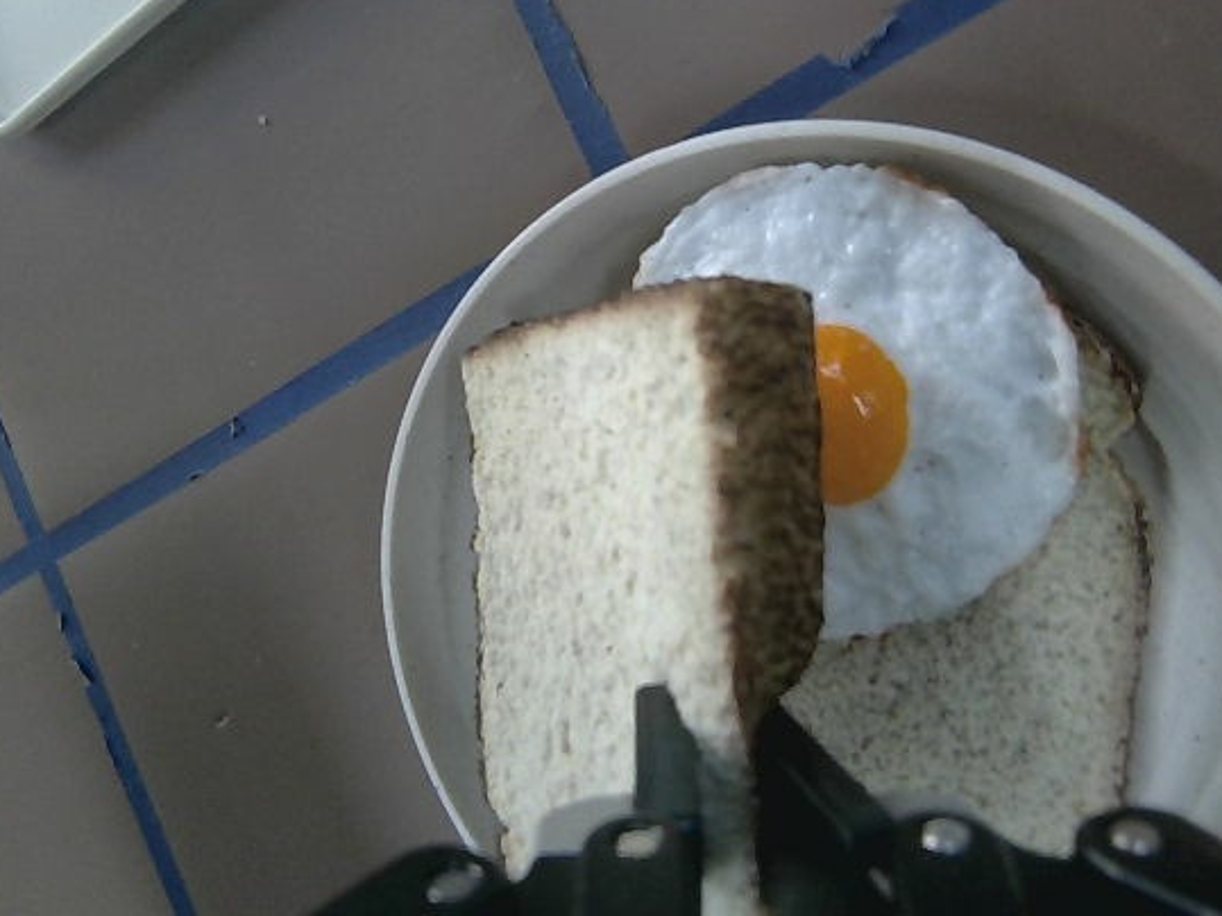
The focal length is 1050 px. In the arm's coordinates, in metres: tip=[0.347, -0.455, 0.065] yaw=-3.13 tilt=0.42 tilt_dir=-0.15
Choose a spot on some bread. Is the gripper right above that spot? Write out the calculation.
Bread: pixel (617, 601)
Going straight down, the gripper lands at: (815, 646)
Error right in the image ≈ -0.013 m
Error up in the image ≈ 0.024 m
Image right, in the arm's axes = (cos(yaw), sin(yaw)) = (cos(-3.13), sin(-3.13)) = (-1.000, -0.012)
Image up, in the arm's axes = (-sin(yaw), cos(yaw)) = (0.012, -1.000)
Move = error right × image right + error up × image up = -0.013 × (-1.000, -0.012) + 0.024 × (0.012, -1.000) = (0.013, -0.024) m
Goal = tip + move = (0.347, -0.455) + (0.013, -0.024) = (0.360, -0.479) m
Length of the move = √(0.013² + (-0.024)²) = 0.027 m
Lined up (within 0.02 m)? 0.027 ≥ 0.02, so no
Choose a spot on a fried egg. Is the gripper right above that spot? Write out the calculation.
Fried egg: pixel (912, 372)
Going straight down, the gripper lands at: (815, 646)
Error right in the image ≈ 0.022 m
Error up in the image ≈ 0.056 m
Image right, in the arm's axes = (cos(yaw), sin(yaw)) = (cos(-3.13), sin(-3.13)) = (-1.000, -0.012)
Image up, in the arm's axes = (-sin(yaw), cos(yaw)) = (0.012, -1.000)
Move = error right × image right + error up × image up = 0.022 × (-1.000, -0.012) + 0.056 × (0.012, -1.000) = (-0.021, -0.056) m
Goal = tip + move = (0.347, -0.455) + (-0.021, -0.056) = (0.326, -0.511) m
Length of the move = √((-0.021)² + (-0.056)²) = 0.060 m
Lined up (within 0.02 m)? 0.060 ≥ 0.02, so no
